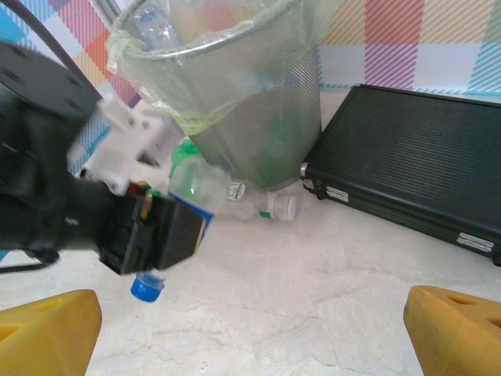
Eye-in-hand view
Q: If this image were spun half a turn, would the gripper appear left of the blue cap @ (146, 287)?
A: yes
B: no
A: A
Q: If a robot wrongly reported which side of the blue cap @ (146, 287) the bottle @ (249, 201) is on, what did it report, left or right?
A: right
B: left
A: B
